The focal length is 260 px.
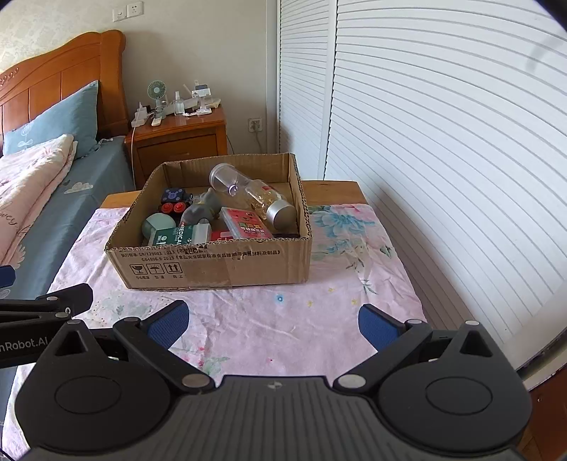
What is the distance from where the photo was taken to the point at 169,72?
3.757 ft

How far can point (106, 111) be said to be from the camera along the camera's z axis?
1.019m

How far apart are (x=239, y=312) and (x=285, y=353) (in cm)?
7.6

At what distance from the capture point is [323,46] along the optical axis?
68.3 centimetres

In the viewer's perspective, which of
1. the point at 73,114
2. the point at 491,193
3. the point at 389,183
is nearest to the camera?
the point at 491,193

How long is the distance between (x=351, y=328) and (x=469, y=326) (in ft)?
0.732

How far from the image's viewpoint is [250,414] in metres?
0.044

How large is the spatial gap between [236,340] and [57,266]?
55.6 cm

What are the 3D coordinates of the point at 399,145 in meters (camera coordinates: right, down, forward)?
(0.260, -0.203, 0.479)

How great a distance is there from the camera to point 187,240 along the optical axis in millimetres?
320

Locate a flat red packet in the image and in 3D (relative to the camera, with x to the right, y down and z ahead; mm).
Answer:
(246, 223), at (-36, -27, 352)

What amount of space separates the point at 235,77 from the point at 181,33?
0.419m

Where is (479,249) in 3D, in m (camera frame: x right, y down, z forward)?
(0.324, 0.009, 0.324)

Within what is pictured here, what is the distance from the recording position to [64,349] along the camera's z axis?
57mm

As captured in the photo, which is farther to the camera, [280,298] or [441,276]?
[441,276]

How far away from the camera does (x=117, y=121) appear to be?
3.505 ft

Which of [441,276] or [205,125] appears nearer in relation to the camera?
[441,276]

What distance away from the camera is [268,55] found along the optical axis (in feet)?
3.973
